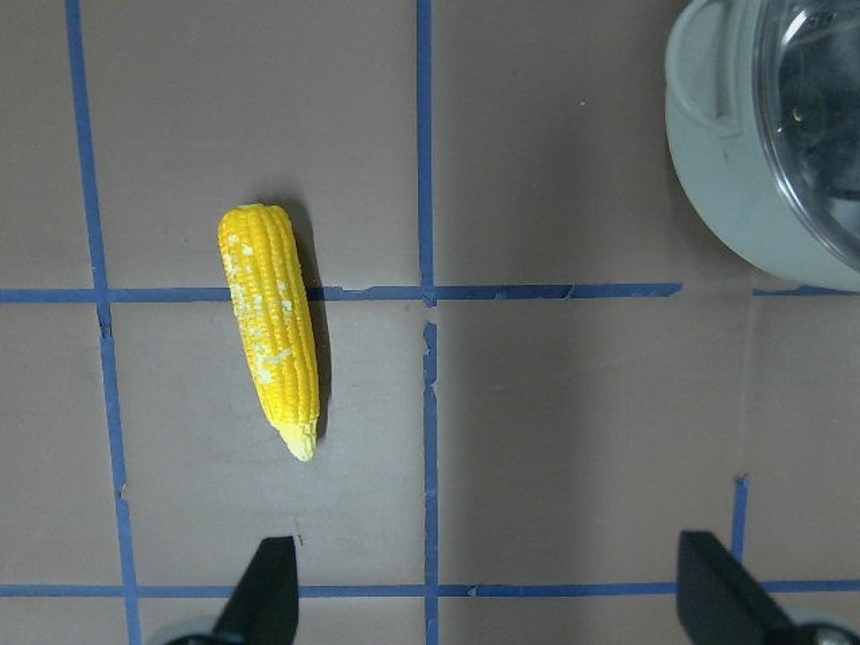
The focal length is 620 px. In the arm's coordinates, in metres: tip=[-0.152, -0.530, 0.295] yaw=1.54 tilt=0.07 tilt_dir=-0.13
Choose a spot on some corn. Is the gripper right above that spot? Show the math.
Corn: at (255, 234)
Where the gripper would land: (453, 332)
Error right in the image ≈ -0.129 m
Error up in the image ≈ 0.073 m
Image right, in the arm's axes = (cos(yaw), sin(yaw)) = (cos(1.54), sin(1.54)) = (0.031, 1.000)
Image up, in the arm's axes = (-sin(yaw), cos(yaw)) = (-1.000, 0.031)
Move = error right · image right + error up · image up = -0.129 · (0.031, 1.000) + 0.073 · (-1.000, 0.031) = (-0.077, -0.127) m
New position = tip + move = (-0.152, -0.530) + (-0.077, -0.127) = (-0.229, -0.657) m
Length of the move = √((-0.077)² + (-0.127)²) = 0.149 m
Lined up (within 0.02 m)? 0.149 ≥ 0.02, so no
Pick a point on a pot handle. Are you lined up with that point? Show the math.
Pot handle: at (720, 23)
Where the gripper would land: (453, 332)
Error right in the image ≈ 0.144 m
Error up in the image ≈ 0.188 m
Image right, in the arm's axes = (cos(yaw), sin(yaw)) = (cos(1.54), sin(1.54)) = (0.031, 1.000)
Image up, in the arm's axes = (-sin(yaw), cos(yaw)) = (-1.000, 0.031)
Move = error right · image right + error up · image up = 0.144 · (0.031, 1.000) + 0.188 · (-1.000, 0.031) = (-0.184, 0.150) m
New position = tip + move = (-0.152, -0.530) + (-0.184, 0.150) = (-0.336, -0.380) m
Length of the move = √((-0.184)² + 0.150²) = 0.237 m
Lined up (within 0.02 m)? 0.237 ≥ 0.02, so no
